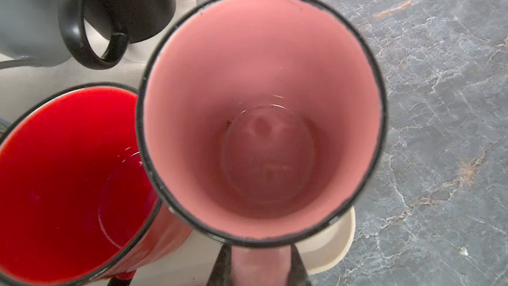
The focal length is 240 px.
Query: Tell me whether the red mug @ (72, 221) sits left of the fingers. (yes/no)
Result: Yes
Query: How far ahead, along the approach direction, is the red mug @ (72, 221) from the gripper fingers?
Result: 3.8 centimetres
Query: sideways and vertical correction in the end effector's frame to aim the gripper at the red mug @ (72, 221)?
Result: Left 11.0 centimetres and down 2.6 centimetres
